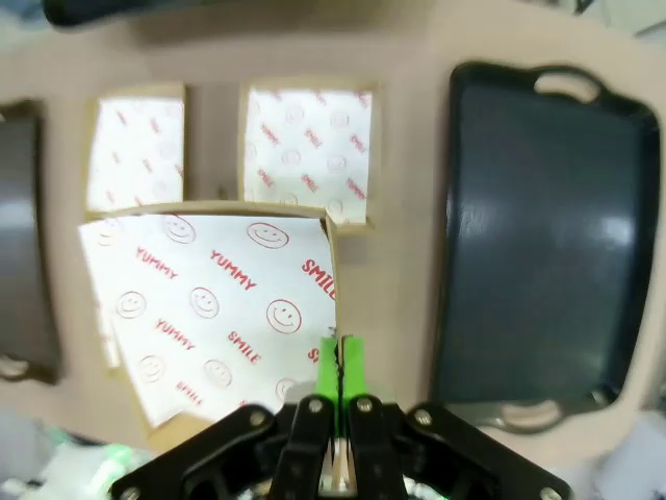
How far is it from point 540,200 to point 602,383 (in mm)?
275

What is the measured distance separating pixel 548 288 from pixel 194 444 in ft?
1.326

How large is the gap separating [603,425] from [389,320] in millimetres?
388

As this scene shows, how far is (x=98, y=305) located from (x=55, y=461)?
0.441m

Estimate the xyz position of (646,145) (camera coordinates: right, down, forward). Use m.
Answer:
(0.385, -0.139, 0.334)

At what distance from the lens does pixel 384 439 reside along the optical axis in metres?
0.090

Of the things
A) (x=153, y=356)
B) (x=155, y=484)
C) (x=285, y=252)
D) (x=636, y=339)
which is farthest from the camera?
(x=636, y=339)

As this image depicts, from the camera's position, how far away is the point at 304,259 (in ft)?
0.493

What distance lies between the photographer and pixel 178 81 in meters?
0.354

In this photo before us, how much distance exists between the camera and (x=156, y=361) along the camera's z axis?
17.1cm

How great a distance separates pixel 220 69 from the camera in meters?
0.351

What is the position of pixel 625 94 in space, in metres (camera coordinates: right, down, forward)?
(0.363, -0.204, 0.335)

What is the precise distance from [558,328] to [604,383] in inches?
5.32

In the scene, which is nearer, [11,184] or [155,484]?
[155,484]

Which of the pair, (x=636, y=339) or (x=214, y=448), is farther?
(x=636, y=339)

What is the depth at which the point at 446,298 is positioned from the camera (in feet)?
1.241

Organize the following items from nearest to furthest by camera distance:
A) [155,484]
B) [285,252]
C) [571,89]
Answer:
[155,484] < [285,252] < [571,89]

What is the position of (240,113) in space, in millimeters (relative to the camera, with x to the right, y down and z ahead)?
(-95, -149, 359)

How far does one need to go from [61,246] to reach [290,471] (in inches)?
18.28

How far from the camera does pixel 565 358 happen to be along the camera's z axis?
394 millimetres

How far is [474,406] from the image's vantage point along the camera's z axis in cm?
40.3

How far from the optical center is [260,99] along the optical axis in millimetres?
354

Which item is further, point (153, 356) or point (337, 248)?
point (337, 248)
